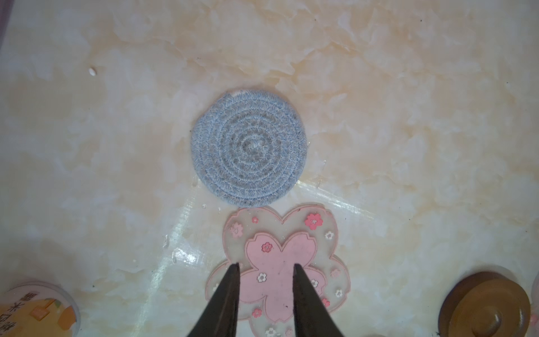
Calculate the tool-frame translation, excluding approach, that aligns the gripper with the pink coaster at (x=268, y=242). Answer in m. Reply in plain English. The in-plane displacement from the gripper axis to the pink coaster at (x=268, y=242) amounts to 0.002 m to the right and 0.067 m down.
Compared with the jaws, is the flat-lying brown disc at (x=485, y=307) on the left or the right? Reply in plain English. To reach the flat-lying brown disc at (x=485, y=307), the hand has to go right.
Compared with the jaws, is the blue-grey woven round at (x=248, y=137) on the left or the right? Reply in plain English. To reach the blue-grey woven round at (x=248, y=137), the hand has to go left.
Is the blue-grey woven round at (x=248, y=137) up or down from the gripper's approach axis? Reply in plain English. In the gripper frame, the vertical direction toward the blue-grey woven round at (x=248, y=137) is up.
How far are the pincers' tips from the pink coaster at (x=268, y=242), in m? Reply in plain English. Distance from the claw tips to the pink coaster at (x=268, y=242) is estimated at 0.103 m.
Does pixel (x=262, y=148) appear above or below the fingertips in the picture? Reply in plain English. Pixel (x=262, y=148) appears above the fingertips in the picture.
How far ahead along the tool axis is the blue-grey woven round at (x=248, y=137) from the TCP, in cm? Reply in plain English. The along-axis distance from the fingertips to the blue-grey woven round at (x=248, y=137) works out to 10.9 cm.
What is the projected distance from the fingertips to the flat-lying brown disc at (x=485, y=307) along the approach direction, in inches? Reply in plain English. To be level with the flat-lying brown disc at (x=485, y=307), the gripper must still advance 2.5 in.
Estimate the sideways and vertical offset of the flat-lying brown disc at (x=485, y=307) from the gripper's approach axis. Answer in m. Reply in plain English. The in-plane displacement from the gripper axis to the flat-lying brown disc at (x=485, y=307) amounts to 0.256 m to the right and 0.148 m down.
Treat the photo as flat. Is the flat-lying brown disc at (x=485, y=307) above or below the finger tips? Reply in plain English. In the photo, the flat-lying brown disc at (x=485, y=307) is below the finger tips.
